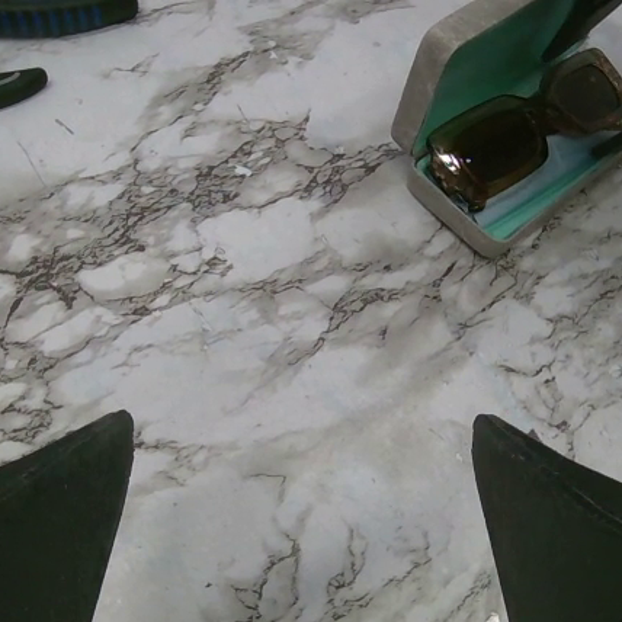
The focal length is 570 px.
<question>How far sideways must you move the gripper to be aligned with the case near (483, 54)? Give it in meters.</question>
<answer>Looks like 0.081 m right.</answer>
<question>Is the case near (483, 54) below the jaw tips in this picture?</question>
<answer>No.</answer>
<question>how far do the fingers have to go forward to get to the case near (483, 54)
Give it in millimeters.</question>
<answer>201 mm more.</answer>
